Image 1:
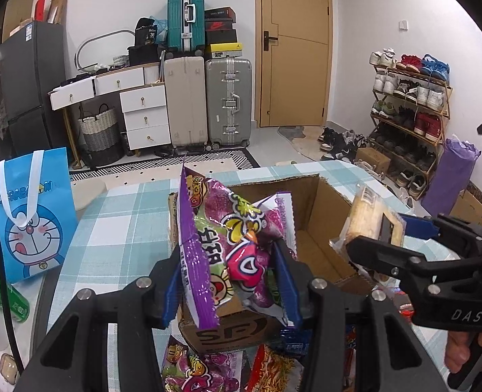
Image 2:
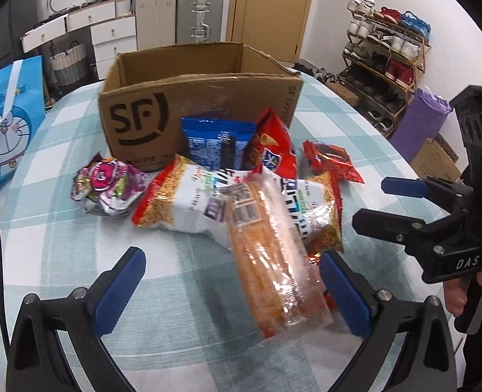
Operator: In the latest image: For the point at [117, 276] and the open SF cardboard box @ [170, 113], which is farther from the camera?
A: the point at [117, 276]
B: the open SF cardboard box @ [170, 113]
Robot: B
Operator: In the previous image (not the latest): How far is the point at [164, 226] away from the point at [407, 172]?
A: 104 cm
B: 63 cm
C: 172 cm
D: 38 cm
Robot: C
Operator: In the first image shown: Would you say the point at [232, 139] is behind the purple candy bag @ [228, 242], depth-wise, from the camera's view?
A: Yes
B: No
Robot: A
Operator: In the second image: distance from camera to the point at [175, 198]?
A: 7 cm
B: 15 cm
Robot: B
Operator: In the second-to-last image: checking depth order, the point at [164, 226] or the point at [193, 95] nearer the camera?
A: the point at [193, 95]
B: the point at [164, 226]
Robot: B
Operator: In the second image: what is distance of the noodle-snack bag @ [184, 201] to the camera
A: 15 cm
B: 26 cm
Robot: A
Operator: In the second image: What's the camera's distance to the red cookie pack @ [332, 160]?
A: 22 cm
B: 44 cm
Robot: A
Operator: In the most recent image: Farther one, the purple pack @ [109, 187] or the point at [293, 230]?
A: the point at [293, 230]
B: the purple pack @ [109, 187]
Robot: B
